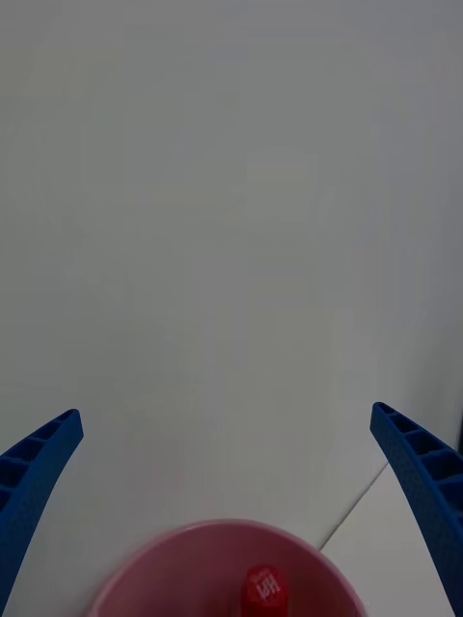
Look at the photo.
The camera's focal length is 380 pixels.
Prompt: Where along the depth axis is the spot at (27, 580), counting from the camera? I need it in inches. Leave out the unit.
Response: 8.4

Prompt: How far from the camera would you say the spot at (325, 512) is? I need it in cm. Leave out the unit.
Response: 51.5

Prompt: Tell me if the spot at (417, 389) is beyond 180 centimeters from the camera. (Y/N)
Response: N

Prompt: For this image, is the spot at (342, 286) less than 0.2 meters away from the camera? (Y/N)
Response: N

